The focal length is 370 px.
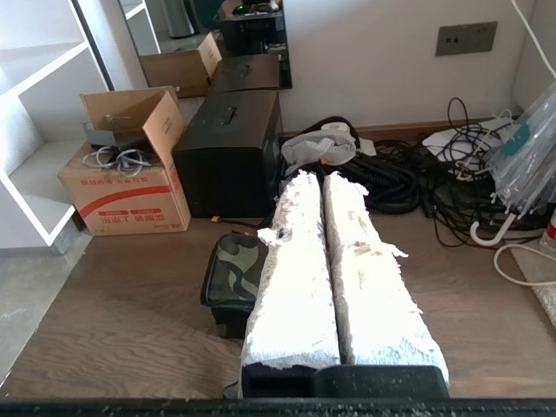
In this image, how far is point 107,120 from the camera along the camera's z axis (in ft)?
3.861

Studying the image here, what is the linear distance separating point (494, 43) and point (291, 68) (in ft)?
2.134

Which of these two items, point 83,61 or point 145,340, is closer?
point 145,340

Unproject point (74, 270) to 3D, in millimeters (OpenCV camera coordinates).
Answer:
(-578, 176, 1072)

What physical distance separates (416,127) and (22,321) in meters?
1.356

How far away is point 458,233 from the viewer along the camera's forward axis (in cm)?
99.8

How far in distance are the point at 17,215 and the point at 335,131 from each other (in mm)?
948

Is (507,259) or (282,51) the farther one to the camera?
(282,51)

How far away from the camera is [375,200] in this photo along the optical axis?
110.7cm

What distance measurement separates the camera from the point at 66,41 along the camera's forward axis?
1.204 meters

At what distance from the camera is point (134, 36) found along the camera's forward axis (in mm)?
1212

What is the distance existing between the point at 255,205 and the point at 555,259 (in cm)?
79.0

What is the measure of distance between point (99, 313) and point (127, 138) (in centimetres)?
48.2

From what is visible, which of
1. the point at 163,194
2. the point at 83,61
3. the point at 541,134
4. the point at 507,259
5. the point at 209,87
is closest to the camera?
the point at 541,134

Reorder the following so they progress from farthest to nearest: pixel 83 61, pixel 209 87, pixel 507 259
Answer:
pixel 209 87, pixel 83 61, pixel 507 259

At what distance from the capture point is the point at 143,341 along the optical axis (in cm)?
86.5

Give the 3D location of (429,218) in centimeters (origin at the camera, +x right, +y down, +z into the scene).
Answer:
(43.3, 3.0, 105.8)

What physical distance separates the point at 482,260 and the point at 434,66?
672mm

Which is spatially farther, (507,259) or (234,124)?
(234,124)

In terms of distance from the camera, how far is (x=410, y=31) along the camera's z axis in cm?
115.6

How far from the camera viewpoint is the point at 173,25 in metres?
1.189

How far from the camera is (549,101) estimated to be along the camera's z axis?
30.65 inches

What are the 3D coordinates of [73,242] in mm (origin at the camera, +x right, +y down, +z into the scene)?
(-630, 105, 1163)
